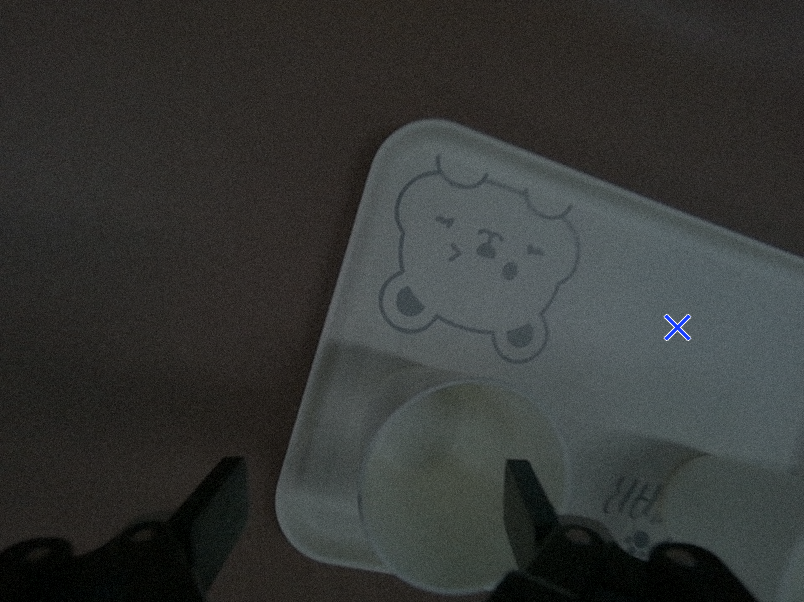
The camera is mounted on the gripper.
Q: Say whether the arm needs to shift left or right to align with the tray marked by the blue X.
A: right
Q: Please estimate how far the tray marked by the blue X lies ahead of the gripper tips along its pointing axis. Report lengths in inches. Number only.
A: 4.6
